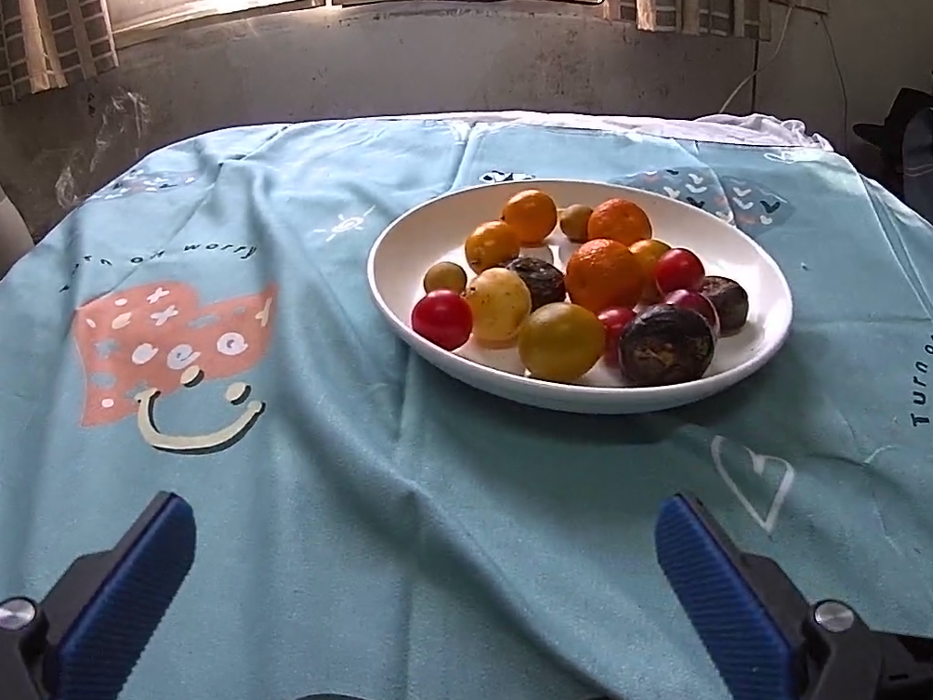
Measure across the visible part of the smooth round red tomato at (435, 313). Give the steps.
Physical size ≈ 3.1 cm
Opposite edges: (416, 304), (471, 331)
Size in the image = √((471 - 416)² + (331 - 304)²) = 61 px
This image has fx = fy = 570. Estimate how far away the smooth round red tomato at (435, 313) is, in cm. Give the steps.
Distance = focal length · physical size / size in the image = 570 · 3.1 / 61 = 29.0 cm
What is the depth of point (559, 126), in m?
0.624
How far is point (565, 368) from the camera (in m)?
0.260
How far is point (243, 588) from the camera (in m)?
0.198
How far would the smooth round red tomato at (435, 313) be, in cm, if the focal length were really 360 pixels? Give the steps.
Distance = focal length · physical size / size in the image = 360 · 3.1 / 61 = 18.3 cm
